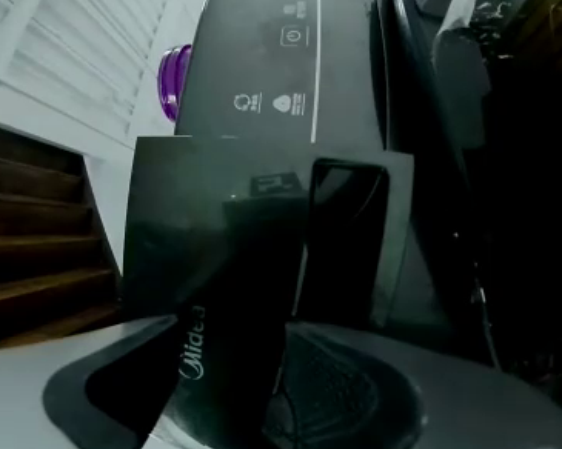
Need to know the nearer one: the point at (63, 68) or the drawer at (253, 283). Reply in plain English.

The drawer at (253, 283) is nearer the lens.

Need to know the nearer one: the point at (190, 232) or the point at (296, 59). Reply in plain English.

The point at (190, 232) is nearer the lens.

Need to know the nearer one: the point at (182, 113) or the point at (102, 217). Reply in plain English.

The point at (182, 113) is nearer the lens.

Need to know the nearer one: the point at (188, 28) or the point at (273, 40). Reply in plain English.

The point at (273, 40) is nearer the lens.

